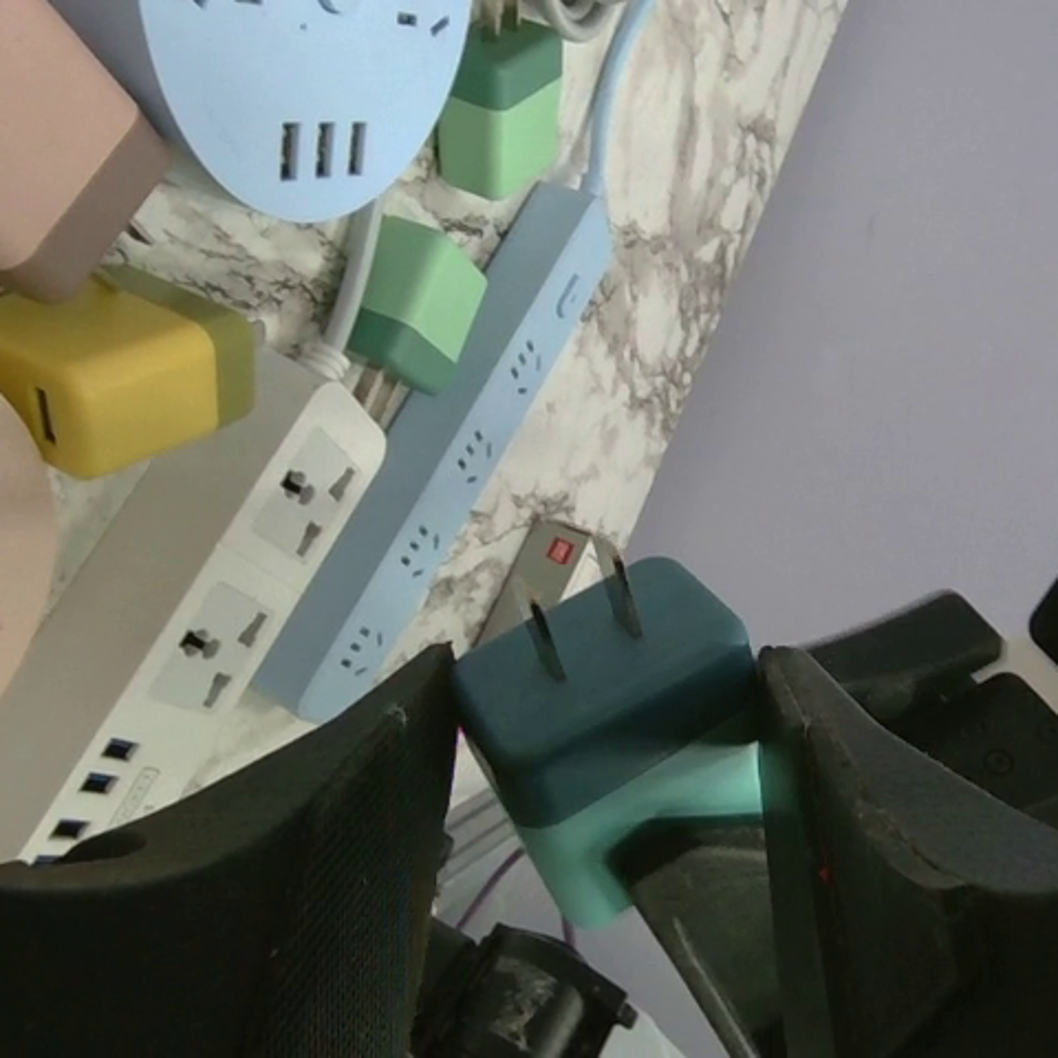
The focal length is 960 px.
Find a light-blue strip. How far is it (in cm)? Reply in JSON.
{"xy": [459, 441], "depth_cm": 35.2}
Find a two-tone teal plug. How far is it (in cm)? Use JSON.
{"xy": [591, 706], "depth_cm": 12.8}
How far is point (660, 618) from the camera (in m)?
0.137
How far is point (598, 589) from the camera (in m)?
0.143
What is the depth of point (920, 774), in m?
0.092
